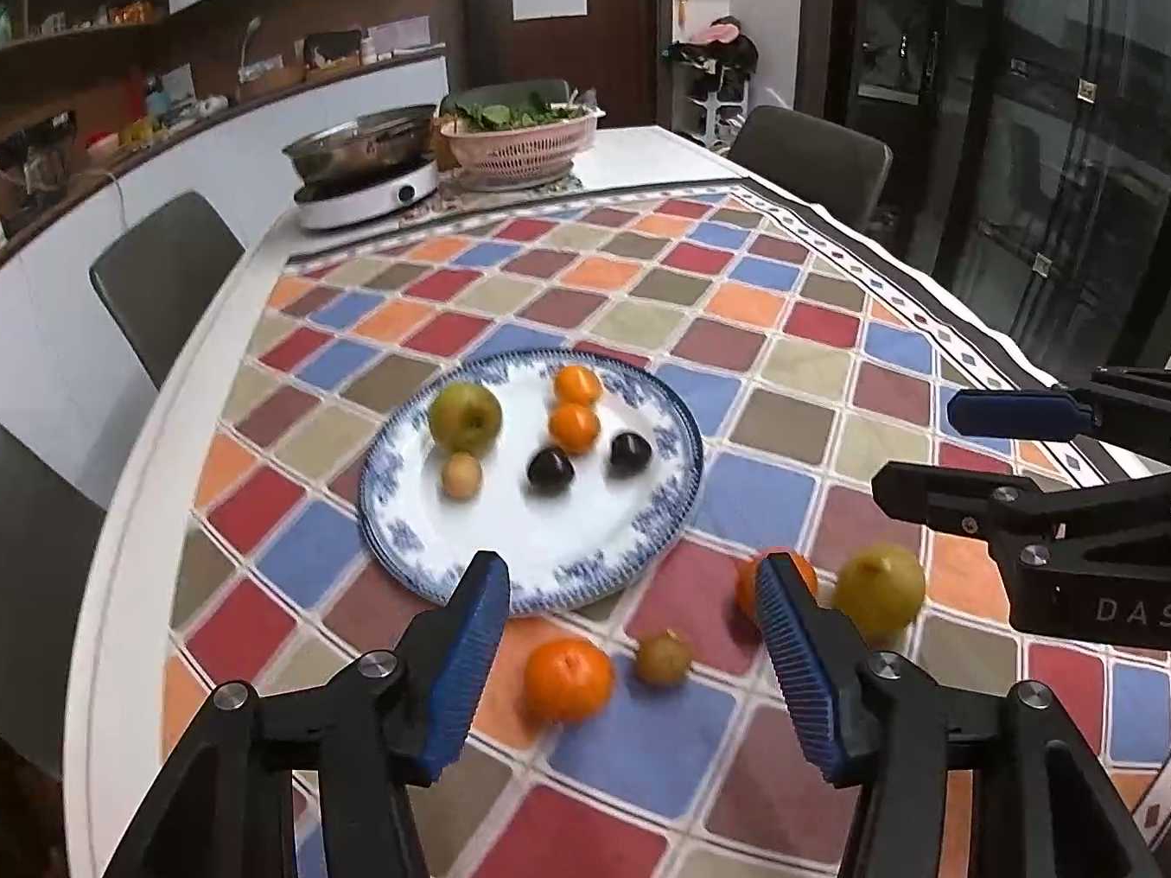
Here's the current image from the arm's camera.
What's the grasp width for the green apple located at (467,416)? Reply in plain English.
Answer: About 0.047 metres across.
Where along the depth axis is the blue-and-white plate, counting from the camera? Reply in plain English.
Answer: That's 0.287 metres.
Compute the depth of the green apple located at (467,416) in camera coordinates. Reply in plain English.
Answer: It's roughly 0.315 metres from the lens.
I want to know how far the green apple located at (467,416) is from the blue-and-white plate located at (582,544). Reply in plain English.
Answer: ~0.106 metres
